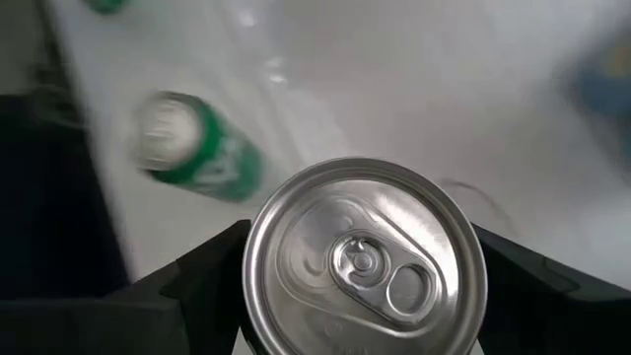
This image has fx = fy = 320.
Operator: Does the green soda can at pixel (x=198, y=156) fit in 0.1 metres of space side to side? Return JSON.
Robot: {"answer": true}
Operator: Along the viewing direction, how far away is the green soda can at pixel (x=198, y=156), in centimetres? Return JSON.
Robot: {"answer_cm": 20.8}
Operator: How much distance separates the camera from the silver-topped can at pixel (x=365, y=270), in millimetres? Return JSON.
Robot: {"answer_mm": 80}
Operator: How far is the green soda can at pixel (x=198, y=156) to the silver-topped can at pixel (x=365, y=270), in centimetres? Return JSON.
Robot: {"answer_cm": 16.1}
